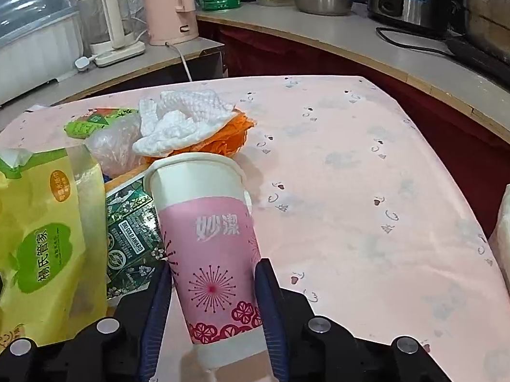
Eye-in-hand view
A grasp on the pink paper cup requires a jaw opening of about 37 mm.
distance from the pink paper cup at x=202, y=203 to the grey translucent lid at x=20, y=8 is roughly 788 mm
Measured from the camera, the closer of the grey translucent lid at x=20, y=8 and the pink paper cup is the pink paper cup.
